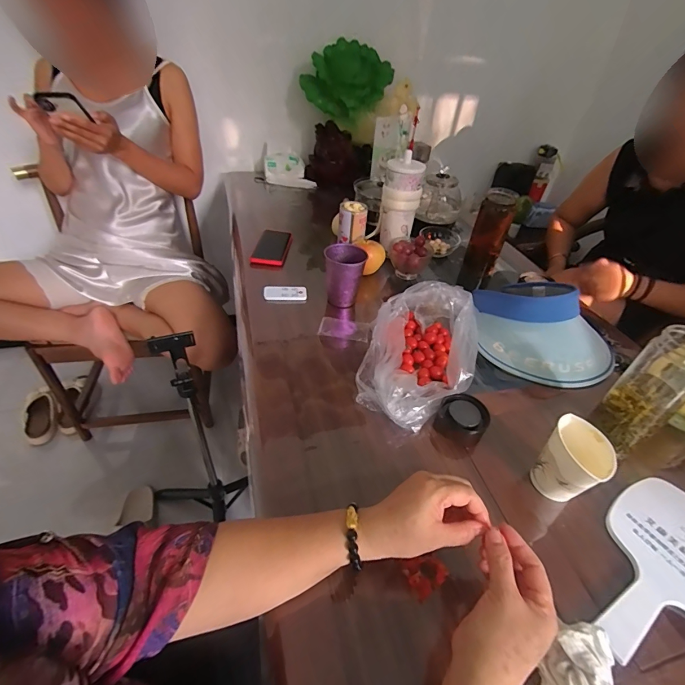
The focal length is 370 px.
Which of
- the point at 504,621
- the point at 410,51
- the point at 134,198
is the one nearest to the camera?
the point at 504,621

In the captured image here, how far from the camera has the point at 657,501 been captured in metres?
0.460

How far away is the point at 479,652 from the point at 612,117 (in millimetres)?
1923

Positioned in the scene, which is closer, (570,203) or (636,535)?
(636,535)

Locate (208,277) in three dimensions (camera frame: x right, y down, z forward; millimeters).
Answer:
(-418, -203, 1140)

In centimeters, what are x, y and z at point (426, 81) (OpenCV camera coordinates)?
(31.9, -98.6, 138.1)

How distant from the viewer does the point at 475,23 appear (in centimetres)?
127.2

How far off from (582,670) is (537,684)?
40mm

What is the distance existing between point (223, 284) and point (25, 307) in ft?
1.679

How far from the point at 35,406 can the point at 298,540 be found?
1373 millimetres

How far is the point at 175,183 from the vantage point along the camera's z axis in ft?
3.416

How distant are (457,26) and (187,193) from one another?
109.4cm

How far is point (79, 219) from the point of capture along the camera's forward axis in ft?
3.314

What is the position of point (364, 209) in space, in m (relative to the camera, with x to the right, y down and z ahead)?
(0.052, -0.309, 0.849)

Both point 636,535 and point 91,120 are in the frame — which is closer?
point 636,535

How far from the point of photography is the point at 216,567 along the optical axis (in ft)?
1.089

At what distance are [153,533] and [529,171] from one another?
1893 mm

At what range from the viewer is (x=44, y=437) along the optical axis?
4.086ft

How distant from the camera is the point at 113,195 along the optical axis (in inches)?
38.71

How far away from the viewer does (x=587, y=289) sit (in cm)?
90.4

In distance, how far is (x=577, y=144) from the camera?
1576 millimetres

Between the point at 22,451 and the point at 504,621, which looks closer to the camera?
the point at 504,621

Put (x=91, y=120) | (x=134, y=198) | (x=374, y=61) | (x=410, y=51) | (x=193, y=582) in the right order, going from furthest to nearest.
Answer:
1. (x=410, y=51)
2. (x=374, y=61)
3. (x=134, y=198)
4. (x=91, y=120)
5. (x=193, y=582)
